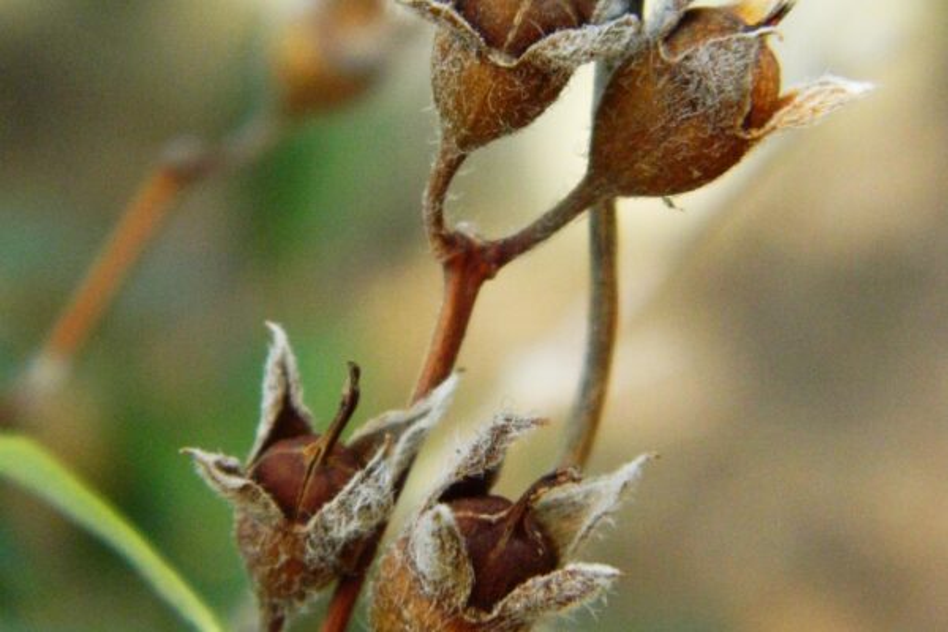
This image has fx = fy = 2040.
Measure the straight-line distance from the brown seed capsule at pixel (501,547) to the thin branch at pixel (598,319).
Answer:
Around 14 millimeters
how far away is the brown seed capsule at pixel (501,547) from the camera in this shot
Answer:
Around 83 millimeters
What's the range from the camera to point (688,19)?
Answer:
Around 82 millimeters
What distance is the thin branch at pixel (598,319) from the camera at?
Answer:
Around 92 millimeters
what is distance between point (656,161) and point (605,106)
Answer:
Around 3 millimeters
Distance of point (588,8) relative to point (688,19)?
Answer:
Around 5 millimeters
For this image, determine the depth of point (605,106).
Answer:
Around 85 millimeters
